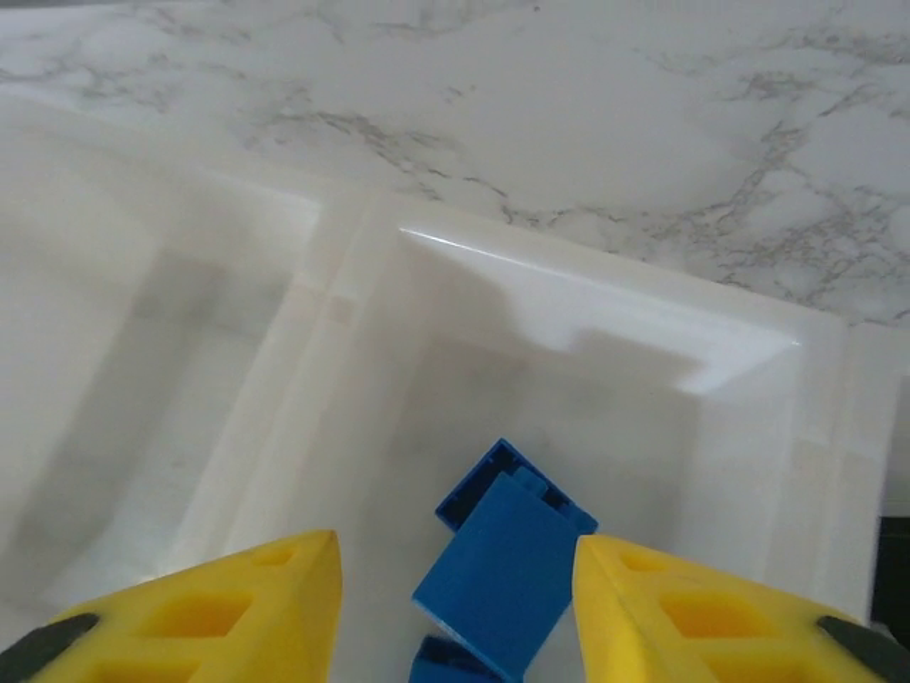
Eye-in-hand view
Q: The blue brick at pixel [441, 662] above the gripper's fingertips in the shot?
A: no
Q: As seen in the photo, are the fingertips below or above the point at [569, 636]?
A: above
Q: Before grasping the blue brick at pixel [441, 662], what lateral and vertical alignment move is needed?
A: 0.5 centimetres to the left, 7.2 centimetres down
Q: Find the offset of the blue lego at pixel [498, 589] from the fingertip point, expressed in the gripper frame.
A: 1.0 centimetres to the right, 3.9 centimetres down, 2.9 centimetres forward
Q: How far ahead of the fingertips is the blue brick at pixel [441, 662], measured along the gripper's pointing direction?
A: 3.4 centimetres
